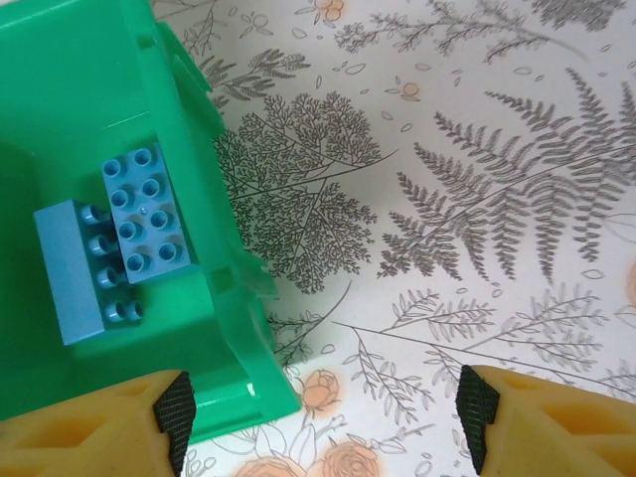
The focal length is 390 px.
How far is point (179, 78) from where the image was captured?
0.461 ft

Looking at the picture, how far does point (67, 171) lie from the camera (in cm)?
21.0

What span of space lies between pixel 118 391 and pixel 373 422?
13.8 centimetres

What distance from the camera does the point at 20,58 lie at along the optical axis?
15.2 cm

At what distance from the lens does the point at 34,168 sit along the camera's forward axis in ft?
0.687

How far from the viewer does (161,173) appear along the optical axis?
0.187m

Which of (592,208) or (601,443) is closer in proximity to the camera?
(601,443)

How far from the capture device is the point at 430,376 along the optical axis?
0.186 meters

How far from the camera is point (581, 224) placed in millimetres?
190

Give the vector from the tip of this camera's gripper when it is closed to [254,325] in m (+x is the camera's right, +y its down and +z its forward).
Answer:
(-0.022, -0.008, 0.029)

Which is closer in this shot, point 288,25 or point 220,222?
point 220,222

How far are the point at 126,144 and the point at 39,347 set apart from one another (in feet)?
0.358

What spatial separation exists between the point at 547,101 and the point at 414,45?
0.075m

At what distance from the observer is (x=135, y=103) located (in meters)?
0.199

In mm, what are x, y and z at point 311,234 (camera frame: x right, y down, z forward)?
(-5, -2, 200)

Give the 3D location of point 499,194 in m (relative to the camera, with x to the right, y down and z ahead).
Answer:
(0.090, -0.022, 0.195)

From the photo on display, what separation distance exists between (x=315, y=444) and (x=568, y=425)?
5.53 inches

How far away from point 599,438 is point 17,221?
0.771 feet

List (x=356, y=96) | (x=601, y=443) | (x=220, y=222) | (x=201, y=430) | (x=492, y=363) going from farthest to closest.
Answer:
(x=356, y=96), (x=492, y=363), (x=201, y=430), (x=220, y=222), (x=601, y=443)

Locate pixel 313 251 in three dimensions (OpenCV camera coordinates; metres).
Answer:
(-0.004, 0.007, 0.199)

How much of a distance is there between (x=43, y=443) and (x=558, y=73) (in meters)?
0.250

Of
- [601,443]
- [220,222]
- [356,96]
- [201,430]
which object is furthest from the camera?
[356,96]

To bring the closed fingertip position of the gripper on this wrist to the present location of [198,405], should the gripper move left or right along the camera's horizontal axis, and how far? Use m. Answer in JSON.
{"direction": "left", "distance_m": 0.049}

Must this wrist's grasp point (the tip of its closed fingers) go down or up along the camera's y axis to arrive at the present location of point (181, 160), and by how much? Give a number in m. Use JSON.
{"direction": "up", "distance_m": 0.061}

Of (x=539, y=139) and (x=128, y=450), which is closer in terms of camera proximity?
(x=128, y=450)

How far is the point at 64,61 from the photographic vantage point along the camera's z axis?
0.160 m

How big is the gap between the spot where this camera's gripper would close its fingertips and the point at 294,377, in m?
0.104
